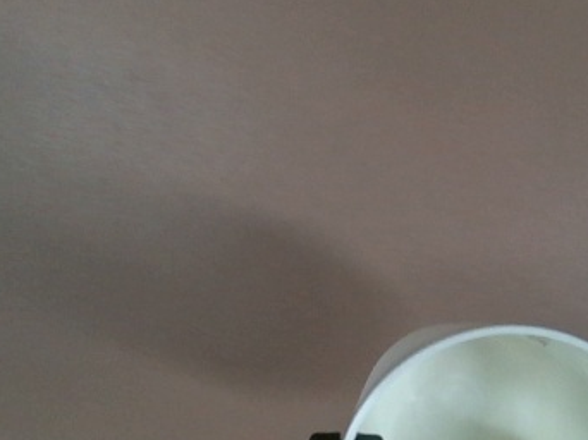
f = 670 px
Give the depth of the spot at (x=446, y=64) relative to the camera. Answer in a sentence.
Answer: It's about 0.290 m away.
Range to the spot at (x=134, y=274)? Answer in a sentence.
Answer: Its depth is about 0.309 m.
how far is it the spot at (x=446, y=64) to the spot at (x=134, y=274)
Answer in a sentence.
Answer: I'd say 0.167 m.
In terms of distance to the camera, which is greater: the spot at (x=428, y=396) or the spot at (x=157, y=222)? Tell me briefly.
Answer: Farther: the spot at (x=157, y=222)
